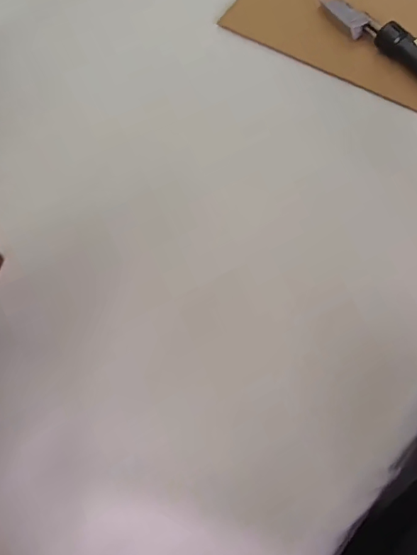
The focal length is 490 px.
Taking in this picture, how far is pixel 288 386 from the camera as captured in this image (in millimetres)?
524

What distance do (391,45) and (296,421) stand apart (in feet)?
1.499

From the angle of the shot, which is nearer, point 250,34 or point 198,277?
point 198,277

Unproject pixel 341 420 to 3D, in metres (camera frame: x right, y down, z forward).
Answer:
(0.134, 0.138, 0.510)

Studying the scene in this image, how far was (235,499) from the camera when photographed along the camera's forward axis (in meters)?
0.501

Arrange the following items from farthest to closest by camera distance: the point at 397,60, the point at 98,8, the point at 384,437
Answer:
the point at 98,8 > the point at 397,60 > the point at 384,437

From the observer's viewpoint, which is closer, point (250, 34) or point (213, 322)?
point (213, 322)

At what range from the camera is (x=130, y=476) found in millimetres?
521

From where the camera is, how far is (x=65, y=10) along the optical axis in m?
0.925

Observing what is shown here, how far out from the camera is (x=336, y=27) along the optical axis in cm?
60.7

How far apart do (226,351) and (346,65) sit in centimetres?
39.4

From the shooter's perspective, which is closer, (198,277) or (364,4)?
(198,277)

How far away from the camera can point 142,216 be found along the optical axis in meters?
0.533

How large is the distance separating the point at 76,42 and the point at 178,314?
694 mm

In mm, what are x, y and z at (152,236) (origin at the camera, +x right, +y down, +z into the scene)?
(-56, -46, 531)

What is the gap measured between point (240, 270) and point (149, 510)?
9.04 inches

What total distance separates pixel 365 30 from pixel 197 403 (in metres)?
0.496

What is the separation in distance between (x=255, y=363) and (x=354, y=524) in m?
0.163

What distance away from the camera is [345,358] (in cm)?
51.9

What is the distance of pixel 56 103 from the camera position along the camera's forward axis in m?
0.961

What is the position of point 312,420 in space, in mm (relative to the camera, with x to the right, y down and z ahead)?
(106, 138, 514)

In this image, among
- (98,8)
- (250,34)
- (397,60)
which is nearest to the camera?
(397,60)

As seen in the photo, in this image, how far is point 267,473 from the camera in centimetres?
50.5
